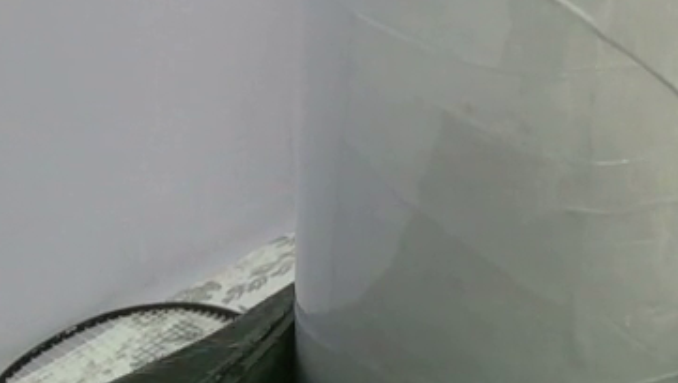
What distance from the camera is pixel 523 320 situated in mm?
88

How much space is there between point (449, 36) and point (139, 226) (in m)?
0.712

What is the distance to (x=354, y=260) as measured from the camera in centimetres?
9.5

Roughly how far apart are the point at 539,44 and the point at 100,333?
70.6cm

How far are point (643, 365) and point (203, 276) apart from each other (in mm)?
718

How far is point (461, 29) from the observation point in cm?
8.2

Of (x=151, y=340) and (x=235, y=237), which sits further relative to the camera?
(x=235, y=237)

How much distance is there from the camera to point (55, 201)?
722 mm

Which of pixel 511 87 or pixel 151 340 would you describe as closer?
pixel 511 87

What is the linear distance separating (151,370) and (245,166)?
0.722 m

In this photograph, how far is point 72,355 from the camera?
0.718 metres

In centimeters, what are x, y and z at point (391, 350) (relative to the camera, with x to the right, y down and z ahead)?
(0.6, 1.8, 9.4)

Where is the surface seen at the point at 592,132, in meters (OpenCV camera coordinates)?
(0.027, -0.006, 0.082)

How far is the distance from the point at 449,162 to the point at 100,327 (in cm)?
70.0

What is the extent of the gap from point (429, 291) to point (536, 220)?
0.048 ft

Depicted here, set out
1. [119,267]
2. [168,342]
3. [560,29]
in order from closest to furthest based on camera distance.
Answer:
[560,29], [168,342], [119,267]

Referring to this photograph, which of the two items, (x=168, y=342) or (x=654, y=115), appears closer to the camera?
(x=654, y=115)

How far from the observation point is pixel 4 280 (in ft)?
2.338

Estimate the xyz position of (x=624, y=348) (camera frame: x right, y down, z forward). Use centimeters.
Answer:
(3.3, 1.8, 8.9)

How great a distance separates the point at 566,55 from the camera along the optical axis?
0.080 meters

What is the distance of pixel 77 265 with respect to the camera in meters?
0.745

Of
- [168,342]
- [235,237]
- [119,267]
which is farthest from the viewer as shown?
[235,237]

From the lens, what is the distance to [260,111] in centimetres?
81.5
